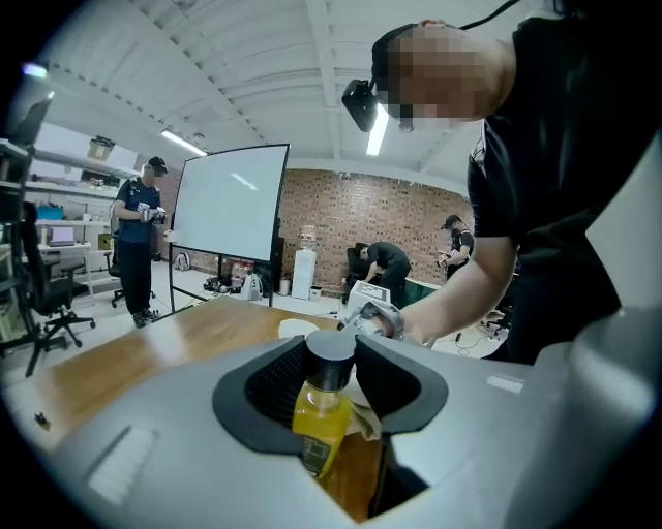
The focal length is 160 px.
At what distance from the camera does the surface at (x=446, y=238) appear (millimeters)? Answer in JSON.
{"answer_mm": 2755}

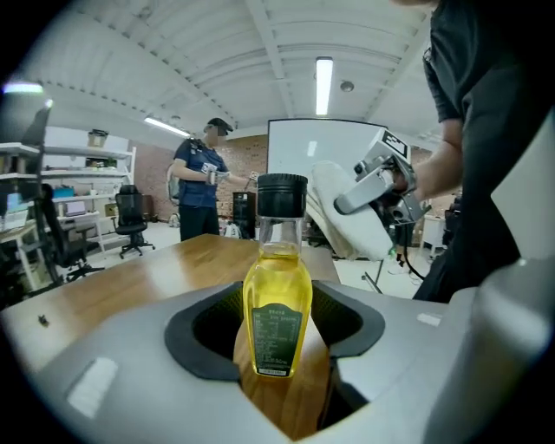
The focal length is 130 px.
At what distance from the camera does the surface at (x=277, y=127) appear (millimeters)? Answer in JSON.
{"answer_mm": 1123}

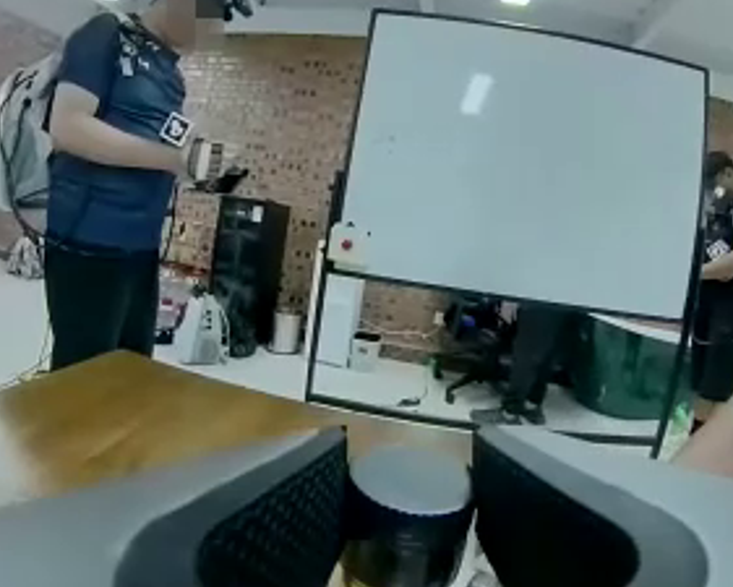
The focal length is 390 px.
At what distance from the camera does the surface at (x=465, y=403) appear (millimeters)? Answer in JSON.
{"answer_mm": 2392}

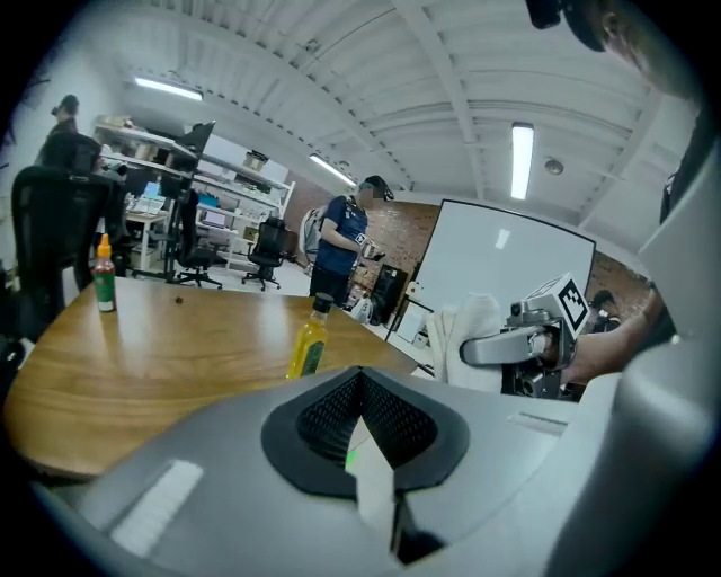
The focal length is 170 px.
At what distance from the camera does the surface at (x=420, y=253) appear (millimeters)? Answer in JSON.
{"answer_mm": 3058}

